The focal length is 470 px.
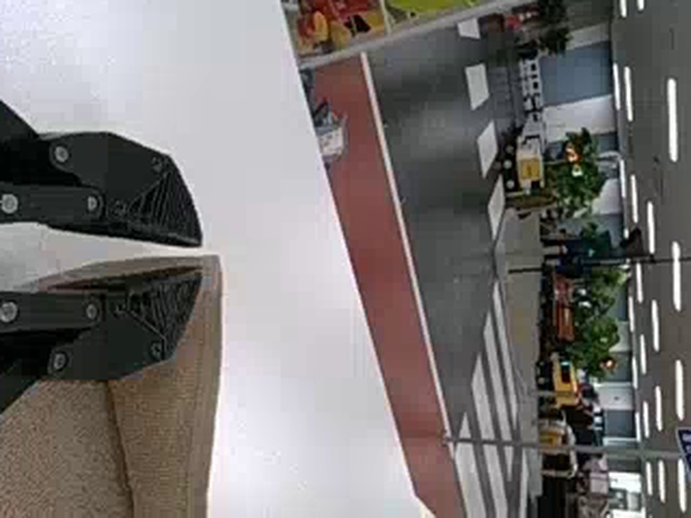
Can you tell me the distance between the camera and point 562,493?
8494 millimetres

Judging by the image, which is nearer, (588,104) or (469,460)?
(469,460)

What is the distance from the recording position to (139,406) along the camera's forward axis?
0.28 metres

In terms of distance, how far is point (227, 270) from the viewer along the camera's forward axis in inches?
13.23

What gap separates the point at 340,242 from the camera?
0.48 meters

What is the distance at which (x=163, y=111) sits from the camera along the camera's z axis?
0.964ft

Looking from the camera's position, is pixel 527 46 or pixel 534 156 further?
pixel 527 46

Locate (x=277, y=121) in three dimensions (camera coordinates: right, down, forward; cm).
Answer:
(-5.8, -11.8, 40.4)

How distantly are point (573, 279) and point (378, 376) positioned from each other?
531.28 inches

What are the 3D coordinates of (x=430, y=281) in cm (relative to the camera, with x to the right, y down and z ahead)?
(68.3, 18.1, 372.1)

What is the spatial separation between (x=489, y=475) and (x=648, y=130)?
26.177 feet

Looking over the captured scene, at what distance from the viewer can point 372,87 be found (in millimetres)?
2984

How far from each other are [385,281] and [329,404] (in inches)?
97.15

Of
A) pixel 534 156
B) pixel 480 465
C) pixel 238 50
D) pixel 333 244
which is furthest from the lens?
pixel 534 156

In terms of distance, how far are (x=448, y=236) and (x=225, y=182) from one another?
4181 mm

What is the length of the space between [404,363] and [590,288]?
11.15 meters

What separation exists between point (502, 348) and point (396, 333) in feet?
12.80

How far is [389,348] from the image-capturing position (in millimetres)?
2847

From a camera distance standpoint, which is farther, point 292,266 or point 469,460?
point 469,460

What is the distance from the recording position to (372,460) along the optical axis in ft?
1.68

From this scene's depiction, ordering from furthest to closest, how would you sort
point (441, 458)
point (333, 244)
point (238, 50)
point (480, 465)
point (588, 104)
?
point (588, 104) > point (480, 465) > point (441, 458) > point (333, 244) > point (238, 50)

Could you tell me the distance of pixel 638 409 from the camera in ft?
37.33

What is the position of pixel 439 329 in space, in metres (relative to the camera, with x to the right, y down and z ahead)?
(0.769, 0.573, 3.802)
